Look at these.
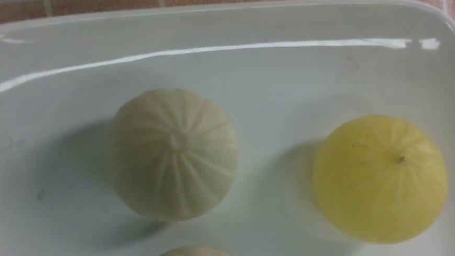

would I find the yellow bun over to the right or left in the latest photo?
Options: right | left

right

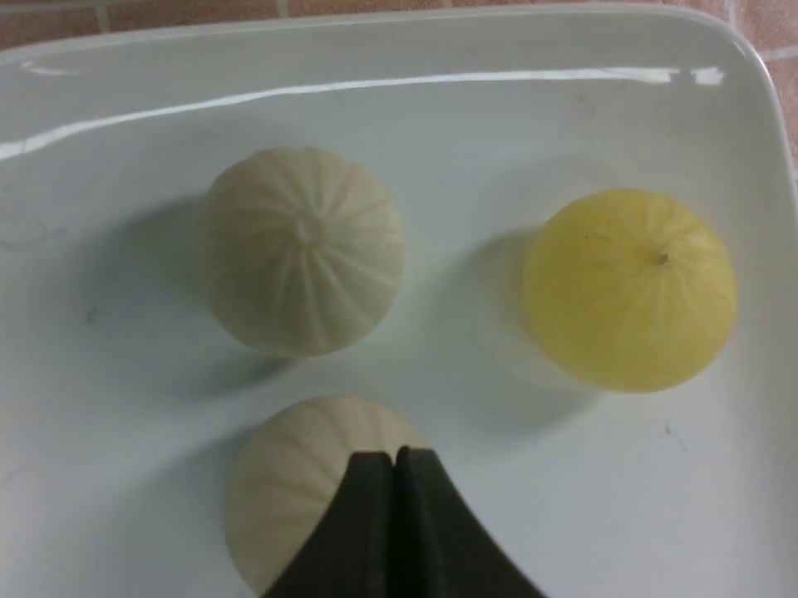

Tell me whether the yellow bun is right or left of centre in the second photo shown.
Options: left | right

right

